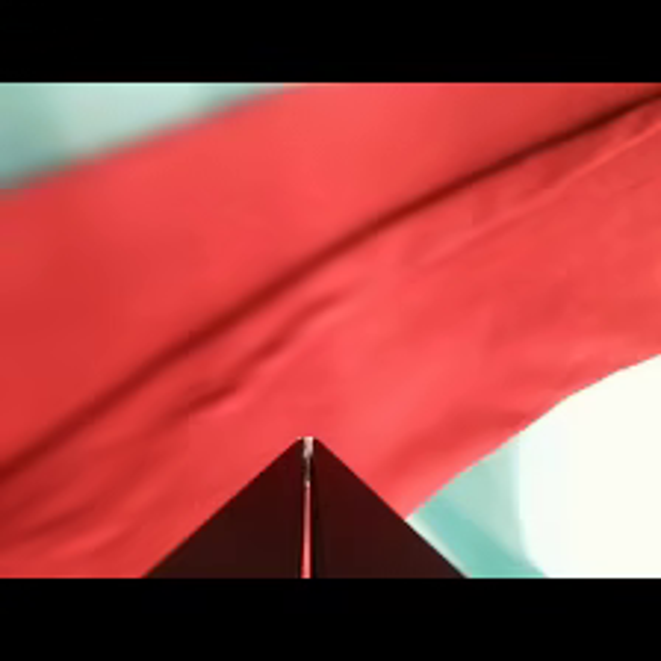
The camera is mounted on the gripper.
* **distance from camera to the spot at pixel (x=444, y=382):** 31.4cm
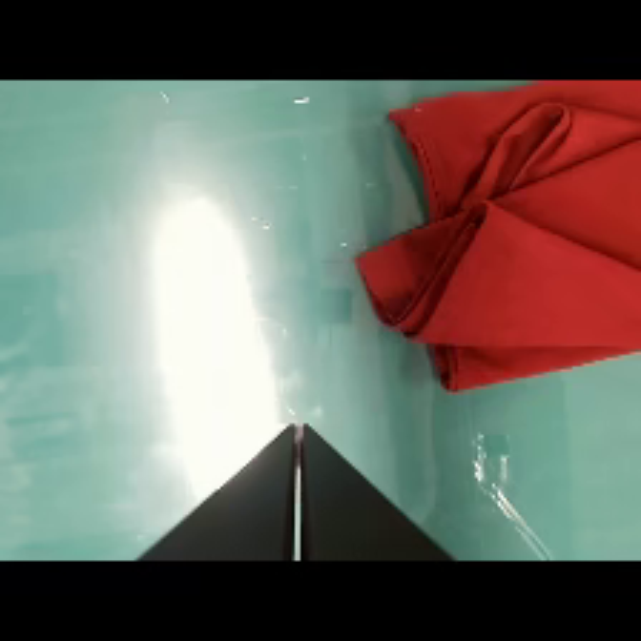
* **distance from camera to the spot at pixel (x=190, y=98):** 43.0cm
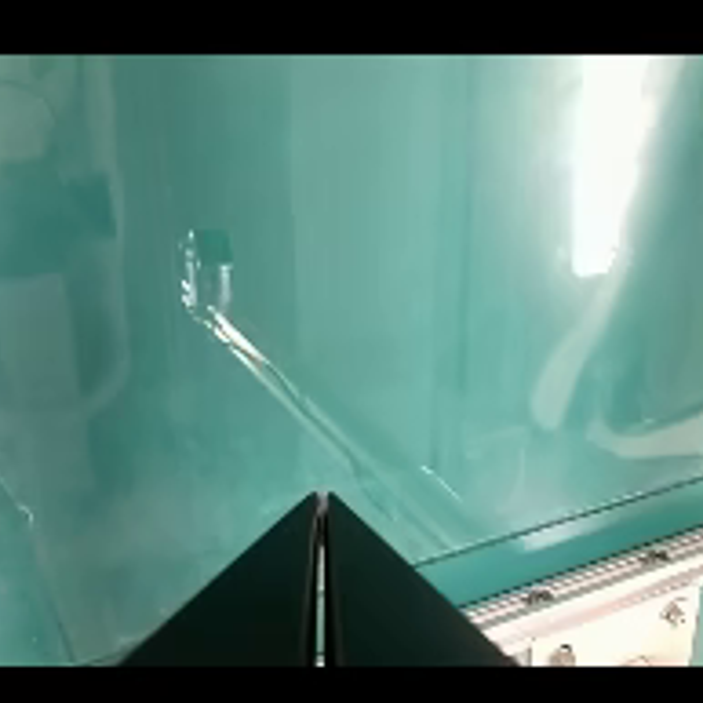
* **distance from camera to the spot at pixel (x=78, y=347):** 27.9cm
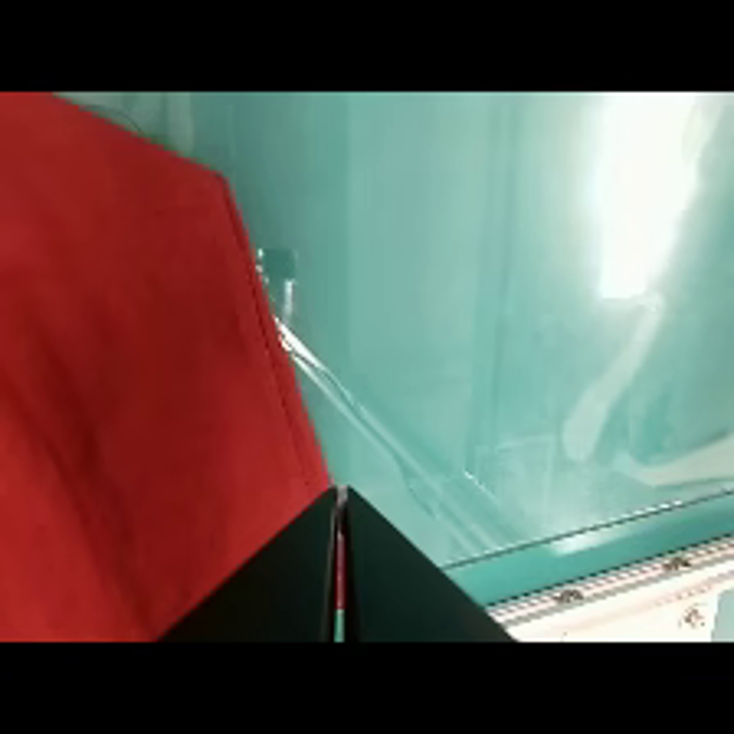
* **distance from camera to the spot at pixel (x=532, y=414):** 35.5cm
